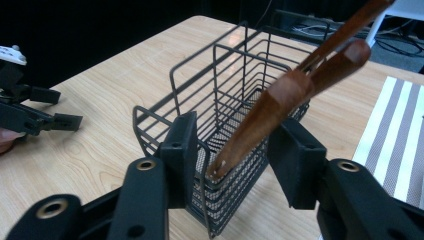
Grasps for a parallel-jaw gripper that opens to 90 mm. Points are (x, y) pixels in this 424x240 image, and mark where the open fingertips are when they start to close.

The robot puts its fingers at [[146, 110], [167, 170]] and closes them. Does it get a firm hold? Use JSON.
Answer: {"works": false, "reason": "blocked"}

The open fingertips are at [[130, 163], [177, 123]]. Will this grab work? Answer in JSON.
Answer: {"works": true}

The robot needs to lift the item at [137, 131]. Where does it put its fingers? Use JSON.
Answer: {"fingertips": [[142, 152], [160, 129]]}

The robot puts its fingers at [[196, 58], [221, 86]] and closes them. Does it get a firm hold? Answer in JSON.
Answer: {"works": true}

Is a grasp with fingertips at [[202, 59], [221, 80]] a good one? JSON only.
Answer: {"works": true}

